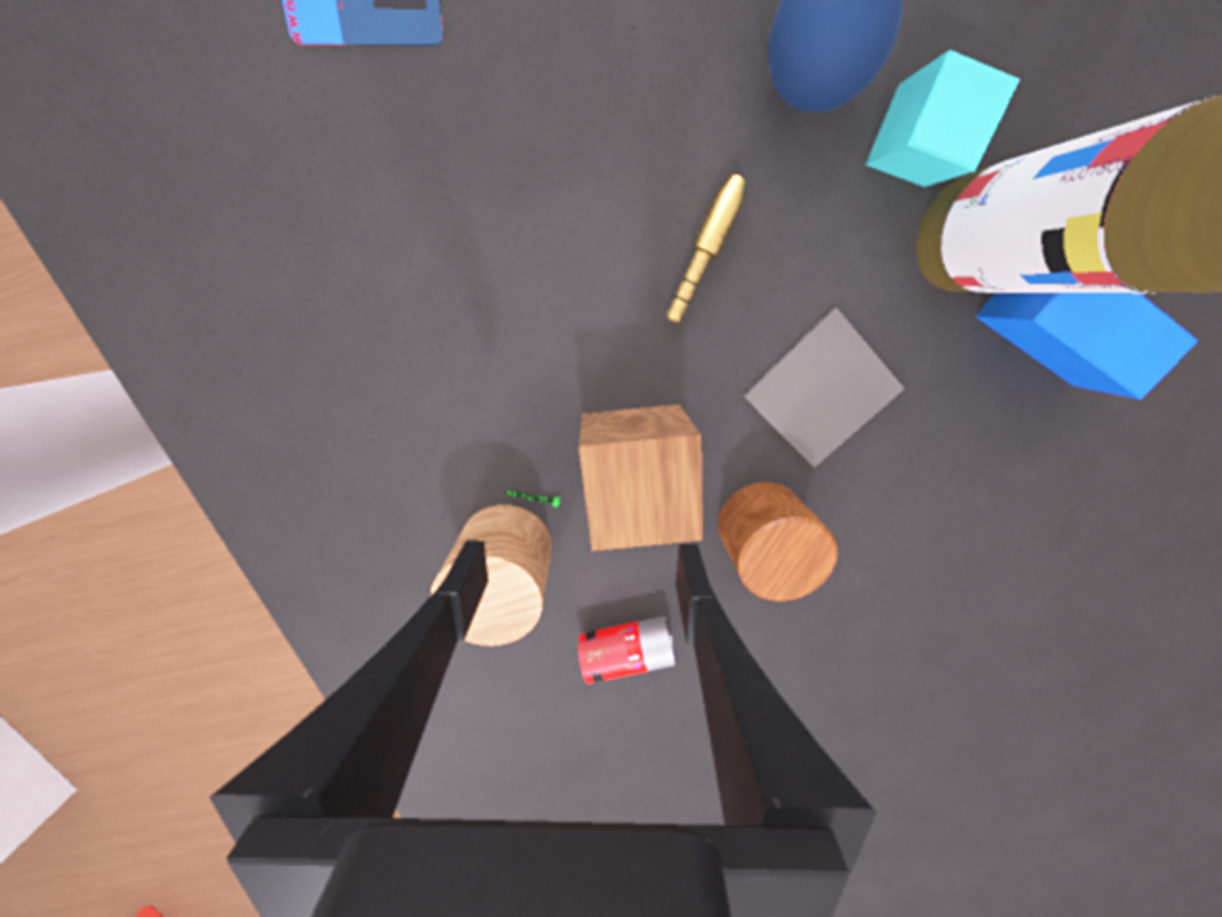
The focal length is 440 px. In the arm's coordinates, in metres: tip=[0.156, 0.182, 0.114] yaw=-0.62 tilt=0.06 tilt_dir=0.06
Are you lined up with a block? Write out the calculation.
Block: at (642, 476)
Spot straight below the gripper: (587, 467)
Error right in the picture ≈ 0.023 m
Error up in the picture ≈ 0.015 m (as if seen from straight overhead; perspective puts the point's pixel below the landing spot)
Picture right, in the arm's axes = (cos(yaw), sin(yaw)) = (cos(-0.62), sin(-0.62)) = (0.814, -0.581)
Picture up, in the arm's axes = (-sin(yaw), cos(yaw)) = (0.581, 0.814)
Move = error right × picture right + error up × picture up = 0.023 × (0.814, -0.581) + 0.015 × (0.581, 0.814) = (0.027, -0.001) m
New position = tip + move = (0.156, 0.182) + (0.027, -0.001) = (0.183, 0.181) m
Length of the move = √(0.027² + (-0.001)²) = 0.027 m
Lined up (within 0.02 m)? 0.027 ≥ 0.02, so no
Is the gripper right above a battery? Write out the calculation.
Battery: at (625, 650)
Spot straight below the gripper: (587, 467)
Error right in the picture ≈ 0.020 m
Error up in the picture ≈ -0.096 m
Picture right, in the arm's axes = (cos(yaw), sin(yaw)) = (cos(-0.62), sin(-0.62)) = (0.814, -0.581)
Picture up, in the arm's axes = (-sin(yaw), cos(yaw)) = (0.581, 0.814)
Move = error right × picture right + error up × picture up = 0.020 × (0.814, -0.581) + (-0.096) × (0.581, 0.814) = (-0.039, -0.090) m
New position = tip + move = (0.156, 0.182) + (-0.039, -0.090) = (0.117, 0.092) m
Length of the move = √((-0.039)² + (-0.090)²) = 0.098 m
Lined up (within 0.02 m)? 0.098 ≥ 0.02, so no
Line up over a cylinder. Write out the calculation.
Cylinder: at (510, 572)
Spot straight below the gripper: (587, 467)
Error right in the picture ≈ -0.032 m
Error up in the picture ≈ -0.029 m
Picture right, in the arm's axes = (cos(yaw), sin(yaw)) = (cos(-0.62), sin(-0.62)) = (0.814, -0.581)
Picture up, in the arm's axes = (-sin(yaw), cos(yaw)) = (0.581, 0.814)
Move = error right × picture right + error up × picture up = -0.032 × (0.814, -0.581) + (-0.029) × (0.581, 0.814) = (-0.043, -0.005) m
New position = tip + move = (0.156, 0.182) + (-0.043, -0.005) = (0.113, 0.177) m
Length of the move = √((-0.043)² + (-0.005)²) = 0.043 m
Lined up before moving (within 0.02 m)? 0.043 ≥ 0.02, so no
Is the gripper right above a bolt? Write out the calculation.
Bolt: at (533, 497)
Spot straight below the gripper: (587, 467)
Error right in the picture ≈ -0.028 m
Error up in the picture ≈ -0.015 m
Picture right, in the arm's axes = (cos(yaw), sin(yaw)) = (cos(-0.62), sin(-0.62)) = (0.814, -0.581)
Picture up, in the arm's axes = (-sin(yaw), cos(yaw)) = (0.581, 0.814)
Move = error right × picture right + error up × picture up = -0.028 × (0.814, -0.581) + (-0.015) × (0.581, 0.814) = (-0.032, 0.004) m
New position = tip + move = (0.156, 0.182) + (-0.032, 0.004) = (0.124, 0.186) m
Length of the move = √((-0.032)² + 0.004²) = 0.032 m
Lined up (within 0.02 m)? 0.032 ≥ 0.02, so no
